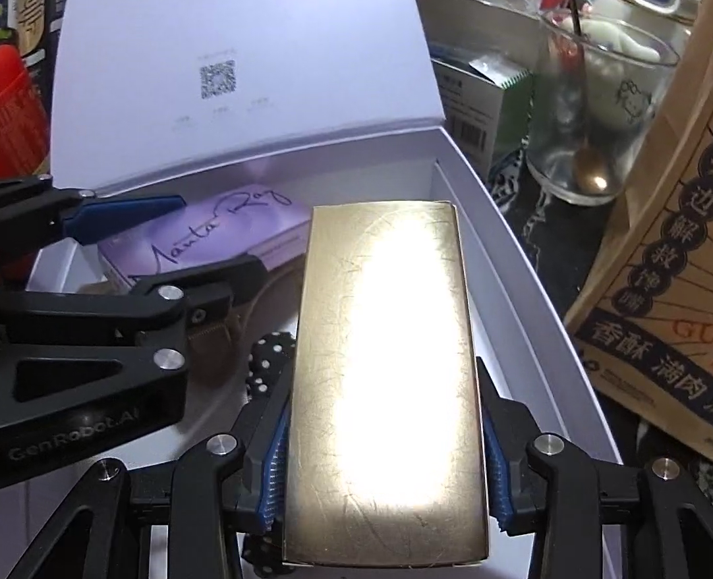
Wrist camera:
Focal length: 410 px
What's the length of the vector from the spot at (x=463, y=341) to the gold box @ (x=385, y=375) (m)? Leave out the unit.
0.021
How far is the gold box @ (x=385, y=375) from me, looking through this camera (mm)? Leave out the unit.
94
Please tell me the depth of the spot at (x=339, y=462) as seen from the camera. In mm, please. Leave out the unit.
85
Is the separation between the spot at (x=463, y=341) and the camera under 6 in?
yep
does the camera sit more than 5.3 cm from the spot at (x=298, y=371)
yep
